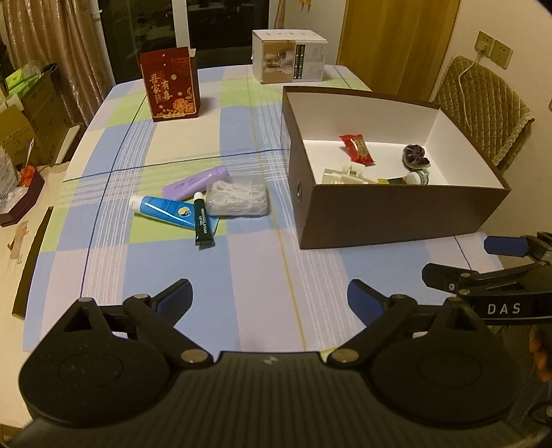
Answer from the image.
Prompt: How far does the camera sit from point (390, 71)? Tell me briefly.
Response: About 79.9 cm from the camera.

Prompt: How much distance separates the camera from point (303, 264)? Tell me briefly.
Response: 32.6 cm, roughly.

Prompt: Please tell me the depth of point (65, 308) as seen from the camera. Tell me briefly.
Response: 25.8 cm or so.

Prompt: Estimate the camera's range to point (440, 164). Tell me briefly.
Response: It's roughly 45.3 cm from the lens.

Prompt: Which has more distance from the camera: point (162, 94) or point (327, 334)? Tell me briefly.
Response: Looks like point (162, 94).

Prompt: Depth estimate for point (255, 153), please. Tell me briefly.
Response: Point (255, 153) sits about 45.3 cm away.

